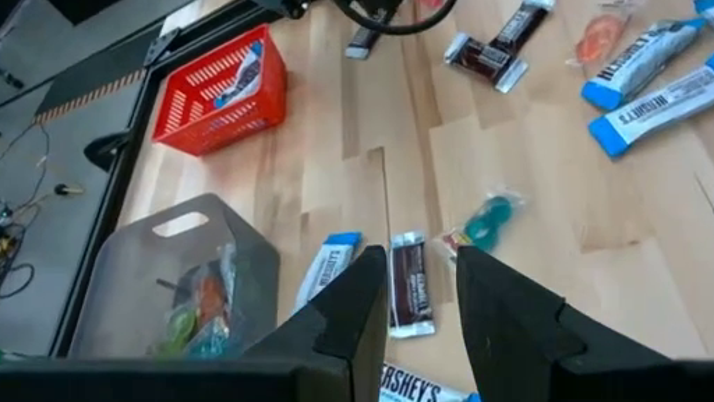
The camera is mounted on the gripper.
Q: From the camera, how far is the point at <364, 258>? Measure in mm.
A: Maybe 96 millimeters.
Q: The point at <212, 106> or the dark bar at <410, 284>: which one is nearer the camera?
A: The dark bar at <410, 284> is nearer the lens.
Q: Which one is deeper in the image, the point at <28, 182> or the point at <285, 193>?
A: Looks like the point at <28, 182>.
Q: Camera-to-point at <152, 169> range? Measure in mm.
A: That's 583 millimeters.
